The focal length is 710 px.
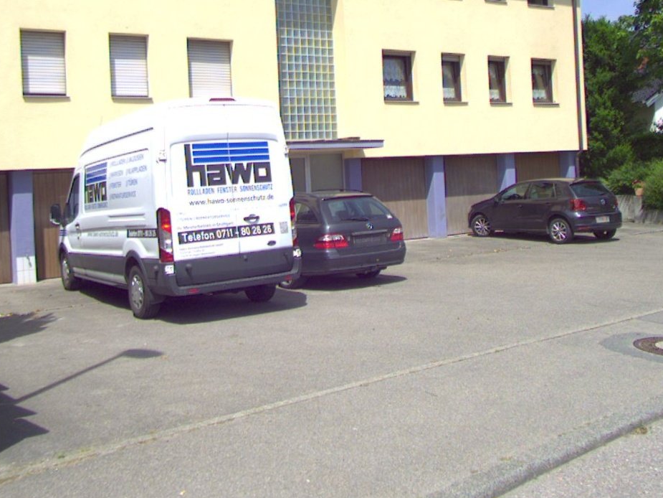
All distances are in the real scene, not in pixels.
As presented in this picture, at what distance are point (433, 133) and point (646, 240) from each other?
5.44m

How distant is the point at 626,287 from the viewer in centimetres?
1008

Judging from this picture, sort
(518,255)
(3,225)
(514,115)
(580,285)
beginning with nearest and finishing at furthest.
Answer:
1. (580,285)
2. (3,225)
3. (518,255)
4. (514,115)

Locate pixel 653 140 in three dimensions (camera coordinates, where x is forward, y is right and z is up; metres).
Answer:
(24.27, 10.31, 3.43)

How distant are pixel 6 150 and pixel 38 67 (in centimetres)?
172

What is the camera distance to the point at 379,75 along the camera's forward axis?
17.7 m

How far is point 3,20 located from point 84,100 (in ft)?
6.79

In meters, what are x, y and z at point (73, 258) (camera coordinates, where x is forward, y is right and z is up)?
(11.69, -4.37, -0.18)

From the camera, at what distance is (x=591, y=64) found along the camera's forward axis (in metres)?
23.2

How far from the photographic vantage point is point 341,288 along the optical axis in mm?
11207

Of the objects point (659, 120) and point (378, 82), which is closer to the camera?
point (378, 82)

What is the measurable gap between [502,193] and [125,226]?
1159cm

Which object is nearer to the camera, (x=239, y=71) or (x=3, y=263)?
(x=3, y=263)

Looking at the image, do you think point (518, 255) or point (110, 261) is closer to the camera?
point (110, 261)

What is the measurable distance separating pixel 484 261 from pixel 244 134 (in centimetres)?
646

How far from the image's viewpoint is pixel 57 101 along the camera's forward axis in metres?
13.2

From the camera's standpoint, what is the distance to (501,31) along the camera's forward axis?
2018cm

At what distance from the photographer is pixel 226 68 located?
611 inches

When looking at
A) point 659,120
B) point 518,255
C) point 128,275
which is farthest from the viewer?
point 659,120

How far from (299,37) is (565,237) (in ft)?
26.6

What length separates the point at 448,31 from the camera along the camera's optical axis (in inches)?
747

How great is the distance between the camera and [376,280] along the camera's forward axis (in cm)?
1185

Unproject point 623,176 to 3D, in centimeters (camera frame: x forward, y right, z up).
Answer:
(2284, 880, 219)
